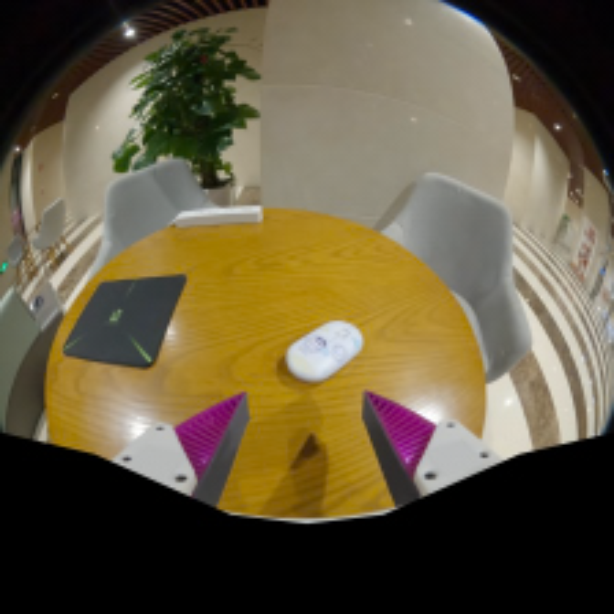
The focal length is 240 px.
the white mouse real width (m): 0.050
